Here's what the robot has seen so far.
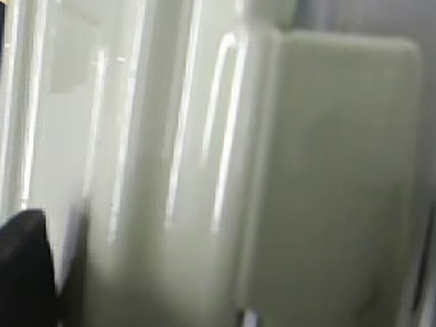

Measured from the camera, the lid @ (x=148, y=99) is 9.0 centimeters away.
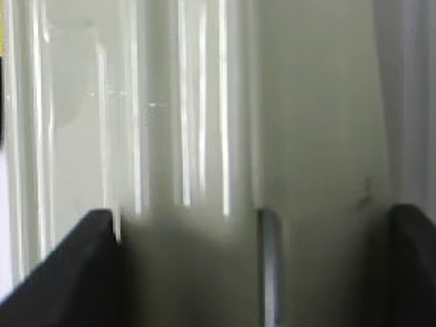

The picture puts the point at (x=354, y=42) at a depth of 10.1 centimeters.
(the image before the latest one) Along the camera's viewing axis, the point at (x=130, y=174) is 9.3 centimeters out.
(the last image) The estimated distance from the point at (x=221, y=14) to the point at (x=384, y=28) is 6.1 centimeters.
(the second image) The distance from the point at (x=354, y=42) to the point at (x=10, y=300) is 5.5 centimeters.
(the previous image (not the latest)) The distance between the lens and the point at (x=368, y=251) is 10.0 centimeters.
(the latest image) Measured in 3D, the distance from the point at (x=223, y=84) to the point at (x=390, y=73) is 6.1 centimeters.
